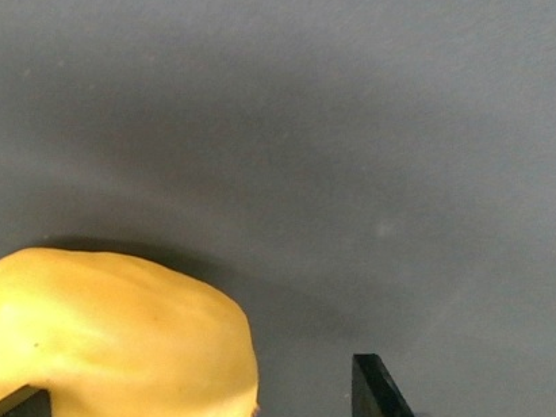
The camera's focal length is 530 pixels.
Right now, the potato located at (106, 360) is 4.1 cm from the gripper tips.
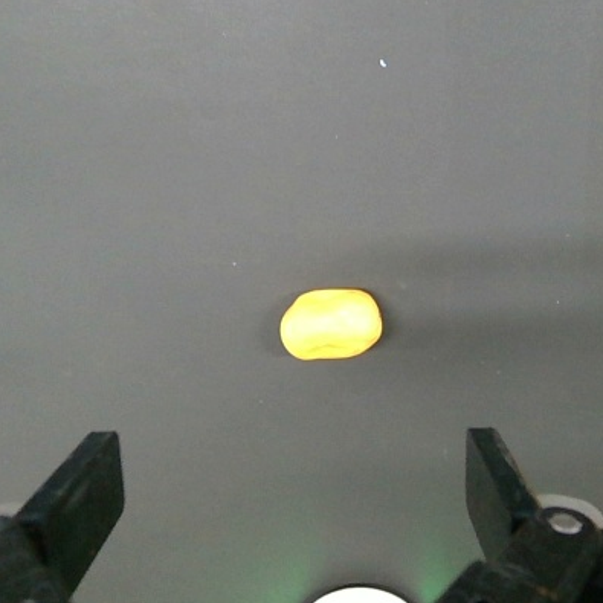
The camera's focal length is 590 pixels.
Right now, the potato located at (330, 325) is 35.0 cm from the gripper tips.
